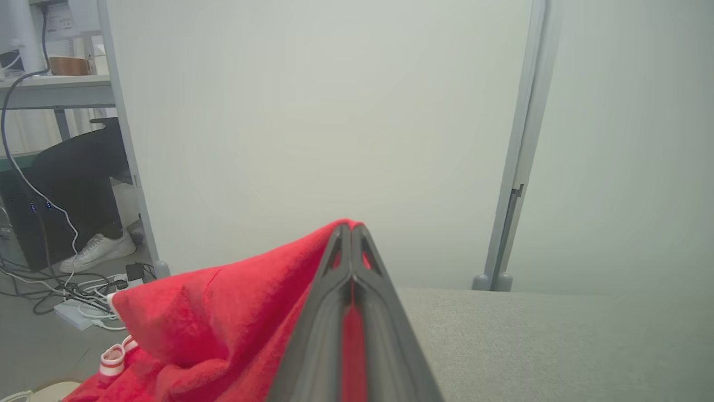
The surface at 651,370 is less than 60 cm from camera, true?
Yep.

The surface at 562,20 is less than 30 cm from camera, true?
Nope.

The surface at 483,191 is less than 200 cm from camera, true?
Yep.

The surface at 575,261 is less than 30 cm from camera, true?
Nope.

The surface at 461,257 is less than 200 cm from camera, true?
Yep.

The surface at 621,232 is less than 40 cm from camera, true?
Nope.

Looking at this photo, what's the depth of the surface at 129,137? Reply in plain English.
Roughly 68.0 cm from the viewpoint.

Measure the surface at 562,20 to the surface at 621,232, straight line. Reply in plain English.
Close to 57.1 cm.

